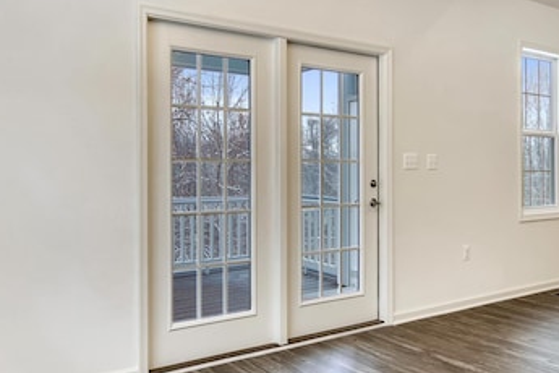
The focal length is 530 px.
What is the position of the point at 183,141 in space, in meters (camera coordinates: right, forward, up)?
(-0.55, 3.05, 0.26)

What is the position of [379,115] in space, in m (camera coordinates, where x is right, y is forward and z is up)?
(0.72, 3.87, 0.51)

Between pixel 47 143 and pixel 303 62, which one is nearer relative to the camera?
pixel 47 143

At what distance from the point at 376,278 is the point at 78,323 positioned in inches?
83.6

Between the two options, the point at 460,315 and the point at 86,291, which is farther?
the point at 460,315

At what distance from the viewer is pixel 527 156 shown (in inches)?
201

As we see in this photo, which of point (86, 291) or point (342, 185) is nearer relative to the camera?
point (86, 291)

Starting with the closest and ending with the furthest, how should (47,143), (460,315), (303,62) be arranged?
(47,143), (303,62), (460,315)

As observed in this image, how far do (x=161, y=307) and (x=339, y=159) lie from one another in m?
1.56

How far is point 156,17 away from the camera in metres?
2.88

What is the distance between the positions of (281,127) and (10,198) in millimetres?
1593

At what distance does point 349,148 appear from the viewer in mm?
3785

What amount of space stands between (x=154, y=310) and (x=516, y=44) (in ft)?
12.5

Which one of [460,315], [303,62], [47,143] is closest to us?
[47,143]

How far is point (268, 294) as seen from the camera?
11.2ft

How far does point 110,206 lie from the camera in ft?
9.04

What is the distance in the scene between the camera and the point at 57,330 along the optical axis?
8.64 ft

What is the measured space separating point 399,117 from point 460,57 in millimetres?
875

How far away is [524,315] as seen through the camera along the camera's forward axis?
165 inches

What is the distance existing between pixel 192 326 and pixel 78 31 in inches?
68.0

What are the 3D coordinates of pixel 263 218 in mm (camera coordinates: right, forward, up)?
(-104, 3347, -197)

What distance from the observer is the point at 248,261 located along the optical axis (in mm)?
3318

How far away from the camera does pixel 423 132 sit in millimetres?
4101
